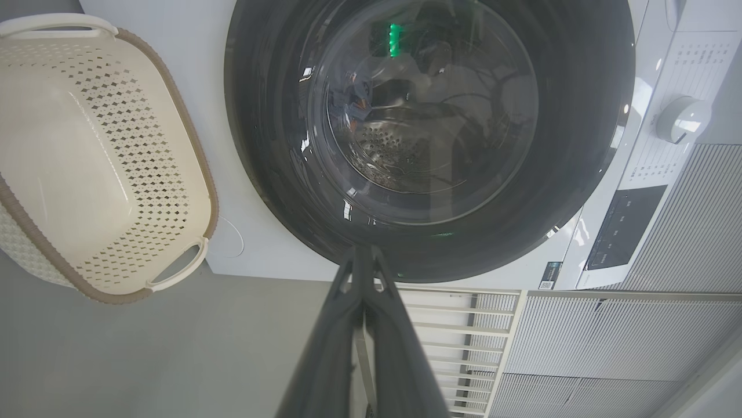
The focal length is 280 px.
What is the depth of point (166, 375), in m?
0.488
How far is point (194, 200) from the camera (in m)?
0.434
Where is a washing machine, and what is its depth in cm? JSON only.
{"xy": [462, 132], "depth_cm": 37.4}
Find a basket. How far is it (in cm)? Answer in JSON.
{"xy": [109, 195], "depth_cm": 40.9}
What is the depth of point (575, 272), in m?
0.442
